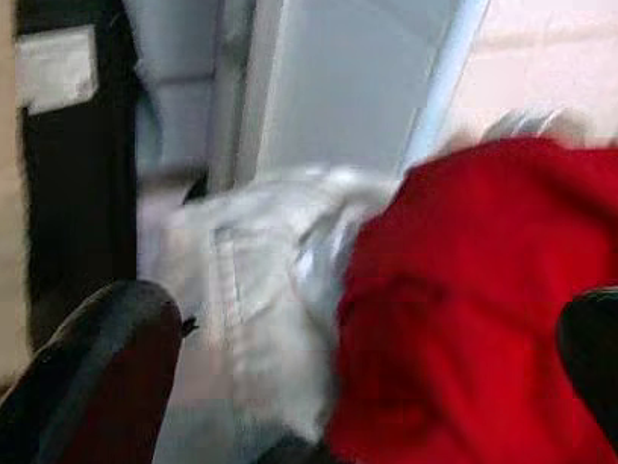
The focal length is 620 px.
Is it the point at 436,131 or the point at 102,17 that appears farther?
the point at 102,17

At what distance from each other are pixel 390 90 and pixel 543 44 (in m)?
0.09

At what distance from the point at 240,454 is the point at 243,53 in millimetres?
268

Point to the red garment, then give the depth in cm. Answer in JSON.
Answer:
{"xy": [527, 308], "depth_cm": 15.0}

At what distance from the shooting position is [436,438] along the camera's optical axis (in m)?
0.15

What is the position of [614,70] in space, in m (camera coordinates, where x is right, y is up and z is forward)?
(0.186, 0.098, 0.372)

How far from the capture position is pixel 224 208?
257 millimetres

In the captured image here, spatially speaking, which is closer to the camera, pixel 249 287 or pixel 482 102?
pixel 249 287

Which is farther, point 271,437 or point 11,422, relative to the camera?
point 271,437

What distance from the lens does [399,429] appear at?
153 millimetres

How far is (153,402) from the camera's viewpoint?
8.9 cm

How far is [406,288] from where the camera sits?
0.16m

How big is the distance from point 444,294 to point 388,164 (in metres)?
0.17

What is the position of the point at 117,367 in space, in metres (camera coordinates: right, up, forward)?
(-0.023, -0.016, 0.074)

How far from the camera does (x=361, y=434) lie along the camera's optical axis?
0.16m

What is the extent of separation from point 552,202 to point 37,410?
0.13 m

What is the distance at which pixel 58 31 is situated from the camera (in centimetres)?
37.8

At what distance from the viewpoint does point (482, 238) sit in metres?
0.16
